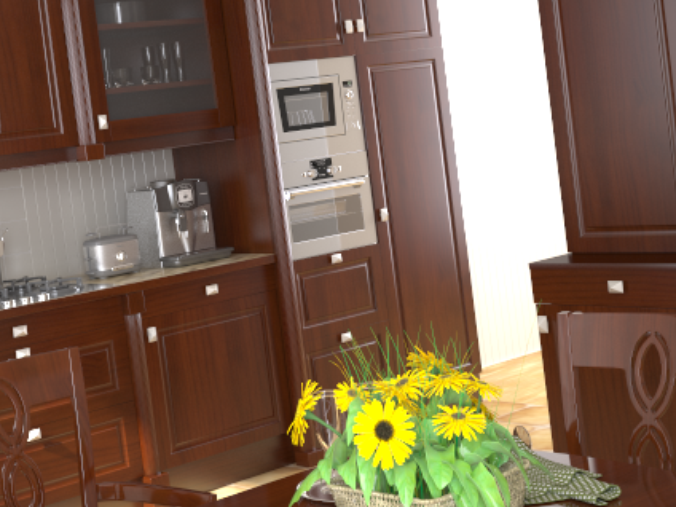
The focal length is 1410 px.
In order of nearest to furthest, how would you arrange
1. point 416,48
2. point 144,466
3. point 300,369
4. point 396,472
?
point 396,472 → point 144,466 → point 300,369 → point 416,48

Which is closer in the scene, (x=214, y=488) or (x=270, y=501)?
(x=270, y=501)

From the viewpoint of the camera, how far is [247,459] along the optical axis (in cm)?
530

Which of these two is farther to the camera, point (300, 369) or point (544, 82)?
point (544, 82)

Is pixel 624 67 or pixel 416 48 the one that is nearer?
pixel 624 67

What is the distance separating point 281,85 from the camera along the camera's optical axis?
213 inches

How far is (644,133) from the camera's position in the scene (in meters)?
4.07

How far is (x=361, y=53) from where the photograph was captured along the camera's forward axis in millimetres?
5661

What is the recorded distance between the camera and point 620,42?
4.08 metres

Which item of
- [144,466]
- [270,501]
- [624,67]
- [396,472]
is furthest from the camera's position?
[144,466]

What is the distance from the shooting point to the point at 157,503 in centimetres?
258

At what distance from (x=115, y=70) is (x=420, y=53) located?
1.44 m

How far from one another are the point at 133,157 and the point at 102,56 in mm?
702

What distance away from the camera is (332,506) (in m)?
2.07

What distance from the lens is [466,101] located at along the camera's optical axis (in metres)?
6.90

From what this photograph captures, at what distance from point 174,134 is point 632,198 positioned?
6.03 feet

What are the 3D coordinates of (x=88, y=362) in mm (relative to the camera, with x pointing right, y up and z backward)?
(-855, -373, -4821)

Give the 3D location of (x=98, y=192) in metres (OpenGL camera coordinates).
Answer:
(-0.95, 0.24, -5.51)

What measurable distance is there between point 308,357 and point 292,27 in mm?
1279

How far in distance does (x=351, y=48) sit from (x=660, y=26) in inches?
73.5

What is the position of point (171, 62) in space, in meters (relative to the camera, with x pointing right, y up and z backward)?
(-0.62, 0.71, -5.19)

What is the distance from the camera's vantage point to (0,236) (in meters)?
5.24

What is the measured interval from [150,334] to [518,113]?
287 centimetres
